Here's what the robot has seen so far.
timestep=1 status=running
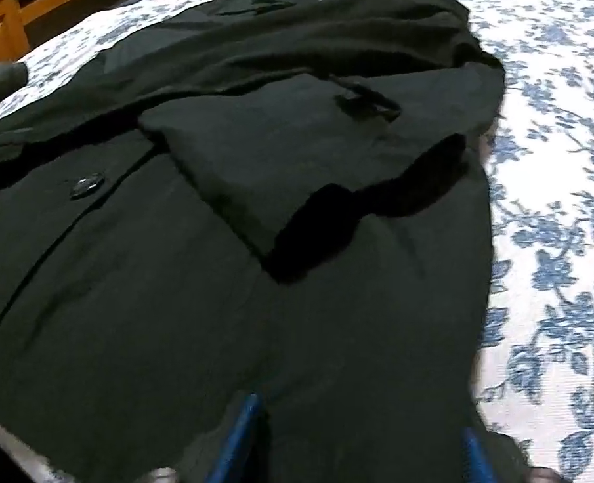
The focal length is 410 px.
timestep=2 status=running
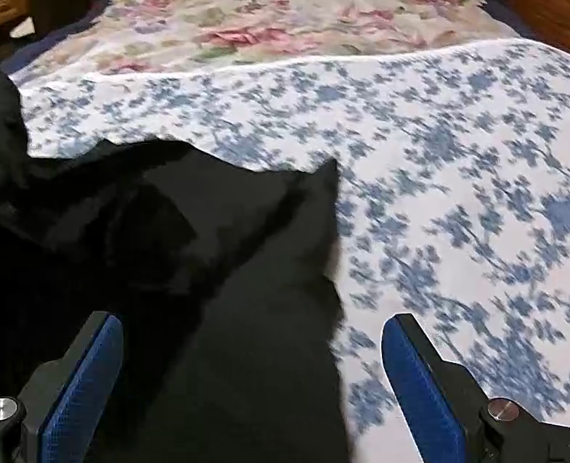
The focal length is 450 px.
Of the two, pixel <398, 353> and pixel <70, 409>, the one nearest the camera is pixel <70, 409>.
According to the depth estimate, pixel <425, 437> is 3.5 inches from the camera.
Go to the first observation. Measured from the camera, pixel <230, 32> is 13.4 inches away.
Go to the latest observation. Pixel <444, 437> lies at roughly 3.1 inches from the camera.
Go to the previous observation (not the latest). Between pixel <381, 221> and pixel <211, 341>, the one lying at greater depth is pixel <381, 221>.
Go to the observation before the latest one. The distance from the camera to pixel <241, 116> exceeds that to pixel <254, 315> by 3.2 inches.
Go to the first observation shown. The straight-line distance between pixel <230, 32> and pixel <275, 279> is 10.9 inches.
